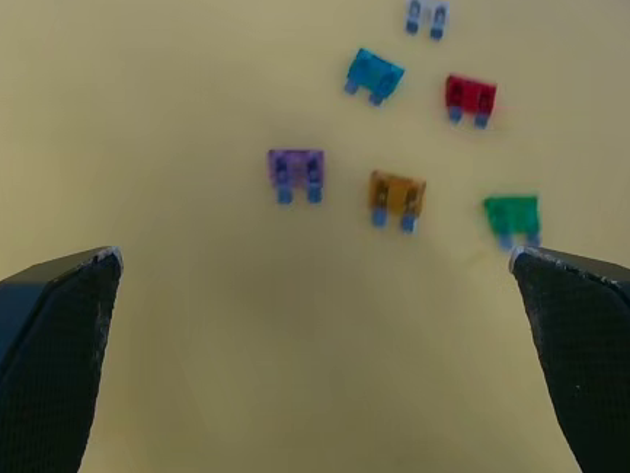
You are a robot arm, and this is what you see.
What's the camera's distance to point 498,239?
19 centimetres
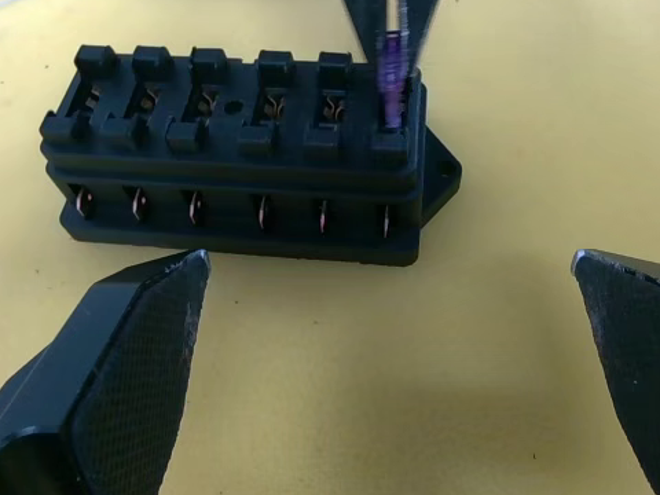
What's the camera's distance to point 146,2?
18 centimetres
